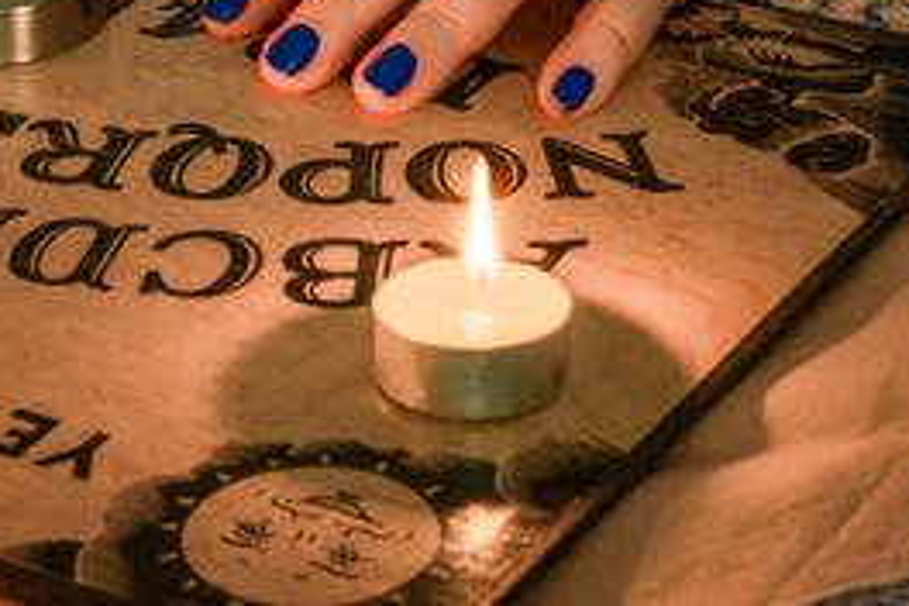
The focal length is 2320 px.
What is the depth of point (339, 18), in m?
0.51
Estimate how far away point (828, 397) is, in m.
0.41
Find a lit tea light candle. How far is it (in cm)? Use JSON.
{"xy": [473, 328], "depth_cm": 40.3}
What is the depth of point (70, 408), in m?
0.40
